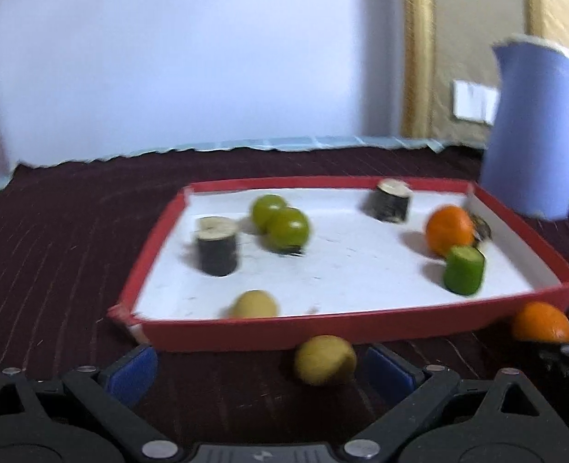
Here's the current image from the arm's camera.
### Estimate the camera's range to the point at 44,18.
Approx. 67.7 centimeters

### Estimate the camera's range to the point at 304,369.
Approx. 16.2 centimeters

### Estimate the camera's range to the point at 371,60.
Approx. 78.3 centimeters

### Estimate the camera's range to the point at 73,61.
Approx. 75.5 centimeters

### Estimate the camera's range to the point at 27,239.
Approx. 31.2 centimeters

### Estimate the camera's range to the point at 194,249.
Approx. 28.5 centimeters

